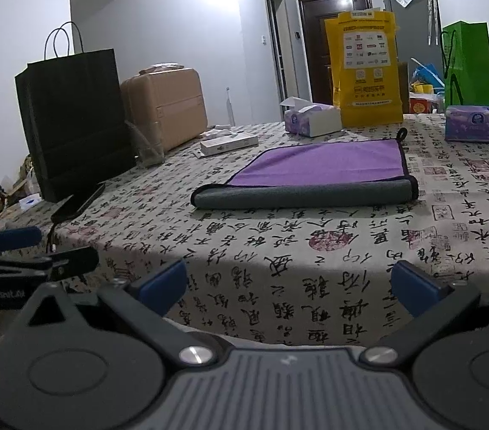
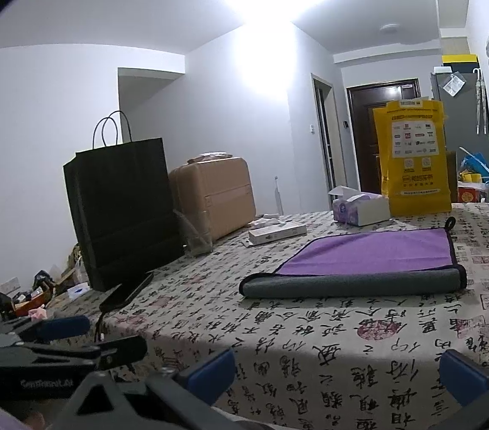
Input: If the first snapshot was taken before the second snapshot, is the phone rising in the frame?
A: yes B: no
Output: B: no
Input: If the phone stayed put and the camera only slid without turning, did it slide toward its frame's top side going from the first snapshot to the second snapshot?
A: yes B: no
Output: A: yes
